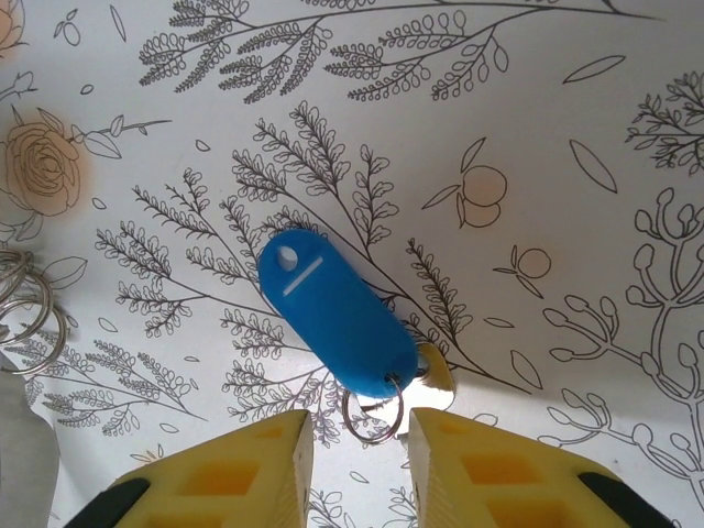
forward fingertip travel left to the blue key at column 336, row 314 (cm):
2.0
TCP correction for the blue key at column 336, row 314 (cm):
left 0.6, up 1.7
